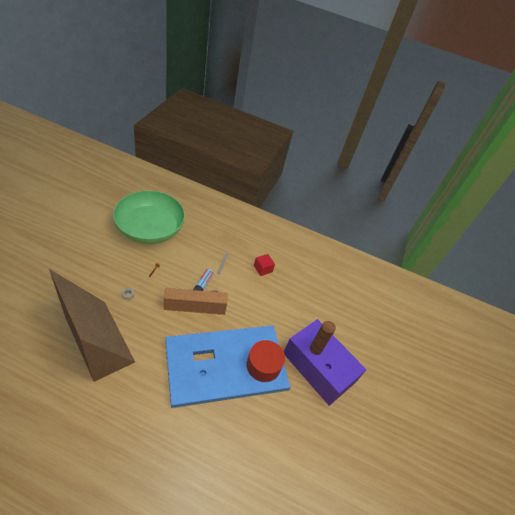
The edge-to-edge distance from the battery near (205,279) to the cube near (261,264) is 7 centimetres.
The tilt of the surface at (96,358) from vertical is 0°.
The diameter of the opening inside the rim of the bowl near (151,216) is 11 centimetres.
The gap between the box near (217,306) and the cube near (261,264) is 8 centimetres.
